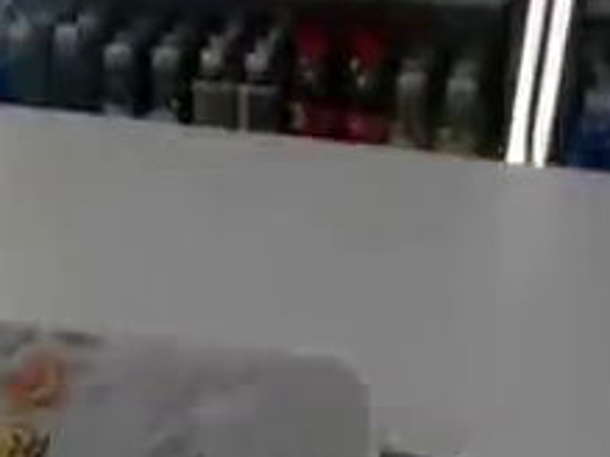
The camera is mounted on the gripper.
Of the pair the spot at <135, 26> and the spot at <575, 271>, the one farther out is the spot at <135, 26>.
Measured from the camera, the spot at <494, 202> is 493 mm away.
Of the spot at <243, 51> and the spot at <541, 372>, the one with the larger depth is the spot at <243, 51>.
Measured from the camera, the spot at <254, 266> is 426 mm away.
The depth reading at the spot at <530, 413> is 341 mm.
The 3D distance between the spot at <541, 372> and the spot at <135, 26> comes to 1202 mm.
